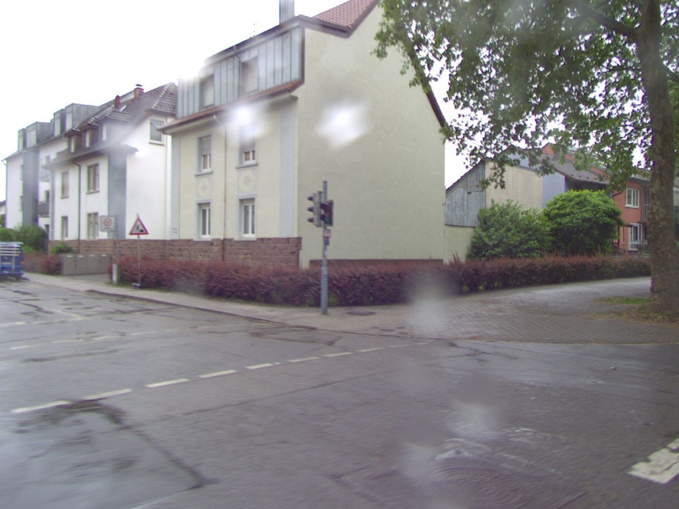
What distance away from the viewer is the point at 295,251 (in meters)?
20.4

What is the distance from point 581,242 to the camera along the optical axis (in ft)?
97.9

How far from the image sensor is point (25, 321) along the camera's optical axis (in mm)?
11661

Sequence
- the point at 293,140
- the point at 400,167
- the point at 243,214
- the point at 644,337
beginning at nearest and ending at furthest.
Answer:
the point at 644,337 → the point at 293,140 → the point at 243,214 → the point at 400,167

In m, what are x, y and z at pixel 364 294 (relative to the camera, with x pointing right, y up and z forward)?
(0.69, -1.05, 14.96)

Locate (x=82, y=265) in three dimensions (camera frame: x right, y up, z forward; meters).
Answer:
(-14.71, -0.63, 30.40)

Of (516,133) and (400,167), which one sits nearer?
(516,133)

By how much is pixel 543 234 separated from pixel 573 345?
21.3 m

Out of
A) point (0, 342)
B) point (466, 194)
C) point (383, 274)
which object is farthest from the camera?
point (466, 194)

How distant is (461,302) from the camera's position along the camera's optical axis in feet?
50.6

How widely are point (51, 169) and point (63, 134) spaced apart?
2876 millimetres

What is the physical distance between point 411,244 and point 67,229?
24823mm

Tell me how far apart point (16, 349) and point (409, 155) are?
19.6 meters

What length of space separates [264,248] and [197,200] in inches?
220

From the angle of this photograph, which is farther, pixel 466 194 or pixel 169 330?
pixel 466 194

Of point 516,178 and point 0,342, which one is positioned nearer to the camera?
point 0,342

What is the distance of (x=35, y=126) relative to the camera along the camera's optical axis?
47772 mm

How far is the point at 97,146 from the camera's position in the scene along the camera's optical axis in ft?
109

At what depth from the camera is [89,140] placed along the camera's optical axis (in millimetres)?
35228

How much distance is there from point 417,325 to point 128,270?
1549cm

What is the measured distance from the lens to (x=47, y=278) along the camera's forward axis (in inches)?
1097

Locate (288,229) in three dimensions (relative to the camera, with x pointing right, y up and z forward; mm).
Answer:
(-1948, 913, 20664)

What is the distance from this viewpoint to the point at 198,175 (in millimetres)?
25111
